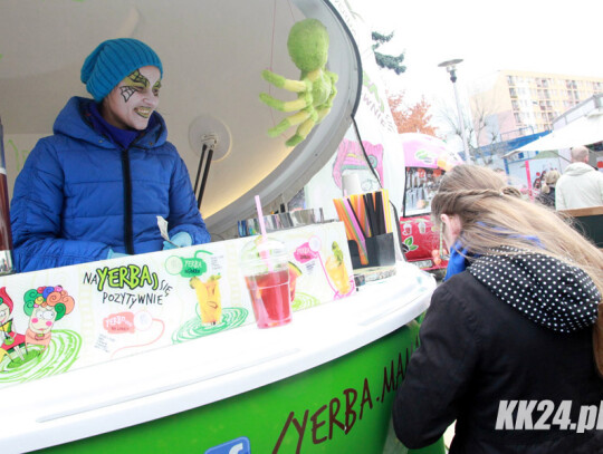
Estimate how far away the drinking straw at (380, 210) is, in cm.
149.5
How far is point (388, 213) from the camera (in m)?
1.52
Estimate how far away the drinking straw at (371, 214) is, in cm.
148.6
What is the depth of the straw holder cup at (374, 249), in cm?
151.3
